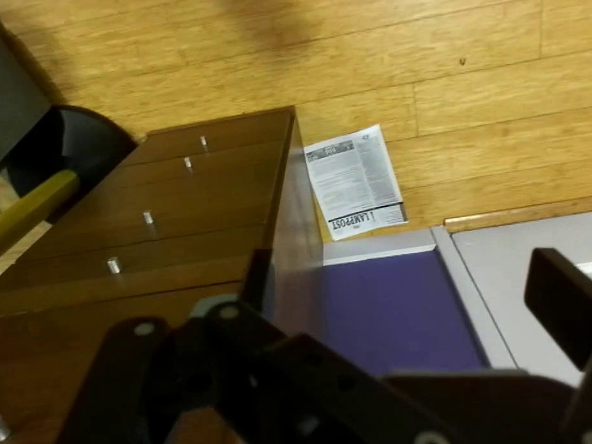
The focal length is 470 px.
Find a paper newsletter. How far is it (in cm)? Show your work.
Pixel: (356, 182)
Edge pixels: (339, 137), (369, 231)
Size in the image = √((369 − 339)² + (231 − 137)²) = 99 px
True size ≈ 27.9 cm
Depth = focal length × true size / size in the image = 470 × 27.9 / 99 = 132.5 cm
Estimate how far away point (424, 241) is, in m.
1.274
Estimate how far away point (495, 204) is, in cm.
128.5
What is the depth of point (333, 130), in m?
1.199
